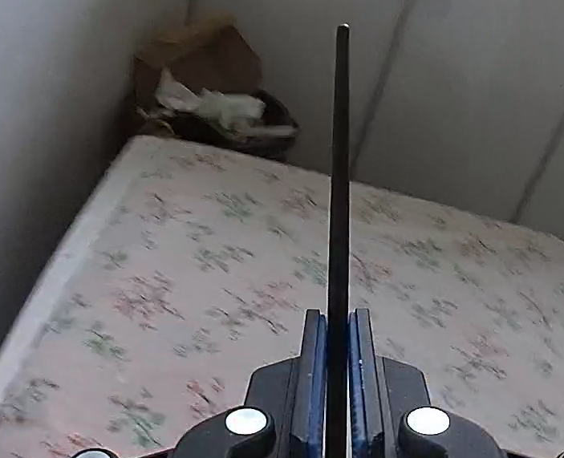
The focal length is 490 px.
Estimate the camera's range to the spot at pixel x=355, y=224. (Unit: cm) About 52 cm
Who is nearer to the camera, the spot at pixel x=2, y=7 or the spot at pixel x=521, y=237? The spot at pixel x=2, y=7
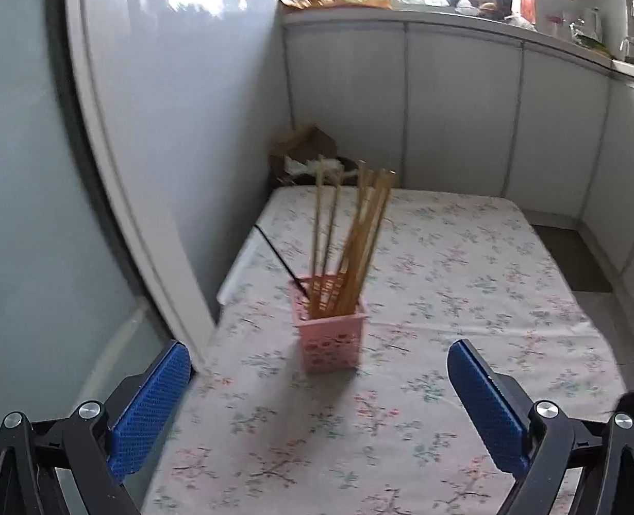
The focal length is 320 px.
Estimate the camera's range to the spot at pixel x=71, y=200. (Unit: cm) About 21 cm
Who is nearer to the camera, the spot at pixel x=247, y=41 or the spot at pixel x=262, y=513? The spot at pixel x=262, y=513
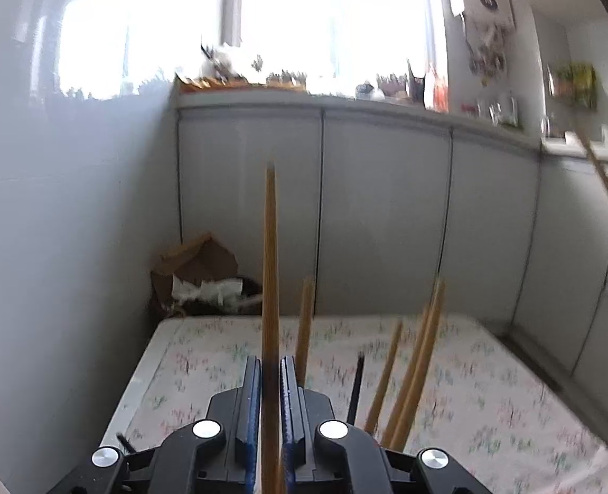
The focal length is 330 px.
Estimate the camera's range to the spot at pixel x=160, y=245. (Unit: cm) About 74 cm
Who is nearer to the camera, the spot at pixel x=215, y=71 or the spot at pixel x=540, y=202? The spot at pixel x=540, y=202
